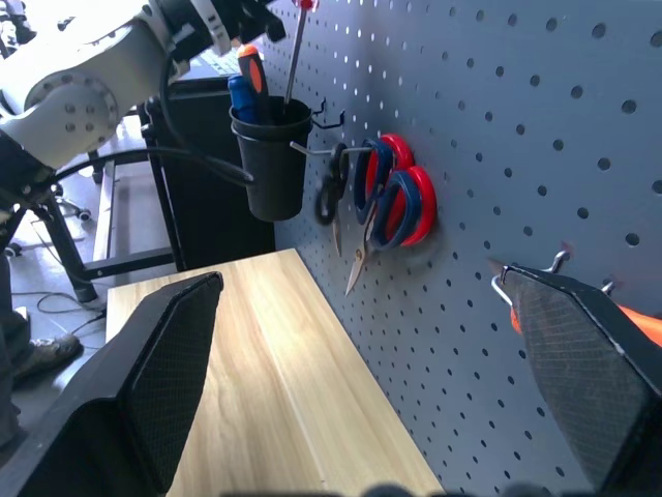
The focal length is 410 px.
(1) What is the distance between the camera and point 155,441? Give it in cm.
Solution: That's 6.7 cm.
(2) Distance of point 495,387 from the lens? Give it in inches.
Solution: Around 11.1 in.
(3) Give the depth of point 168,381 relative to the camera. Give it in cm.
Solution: Approximately 7.2 cm.
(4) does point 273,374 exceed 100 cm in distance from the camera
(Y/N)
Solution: N
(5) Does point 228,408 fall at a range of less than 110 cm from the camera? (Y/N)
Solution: Y
